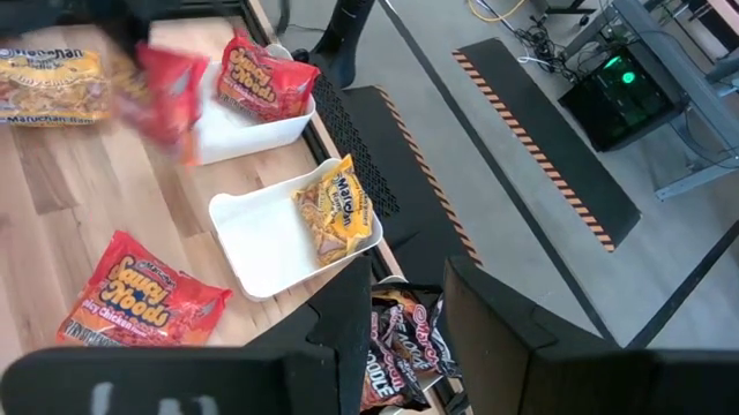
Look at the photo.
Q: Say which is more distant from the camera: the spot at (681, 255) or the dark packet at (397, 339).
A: spot at (681, 255)
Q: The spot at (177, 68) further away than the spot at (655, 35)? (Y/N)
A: N
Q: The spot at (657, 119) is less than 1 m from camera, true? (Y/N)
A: N
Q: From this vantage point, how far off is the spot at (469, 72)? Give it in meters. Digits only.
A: 2.23
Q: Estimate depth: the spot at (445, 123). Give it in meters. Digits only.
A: 1.98
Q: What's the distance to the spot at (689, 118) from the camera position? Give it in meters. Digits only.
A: 2.23
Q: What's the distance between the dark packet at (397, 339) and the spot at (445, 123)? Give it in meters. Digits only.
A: 1.70
